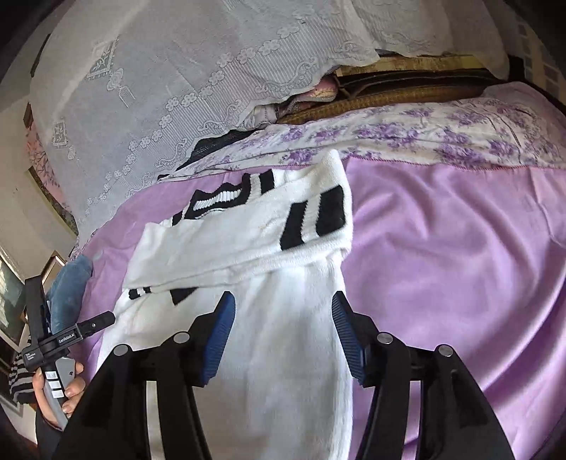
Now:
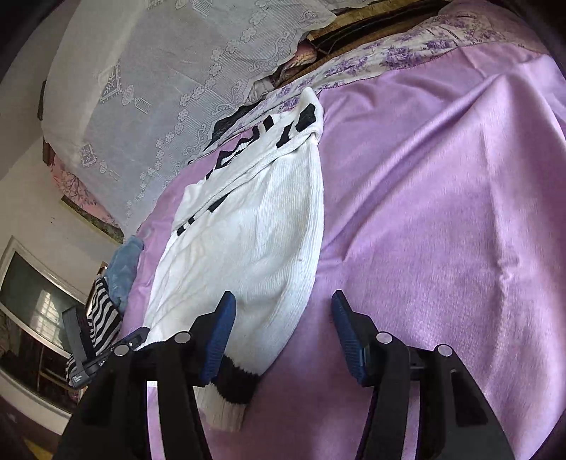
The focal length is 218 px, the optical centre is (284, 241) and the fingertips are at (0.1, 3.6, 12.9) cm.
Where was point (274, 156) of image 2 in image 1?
[276, 265]
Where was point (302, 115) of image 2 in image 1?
[325, 203]
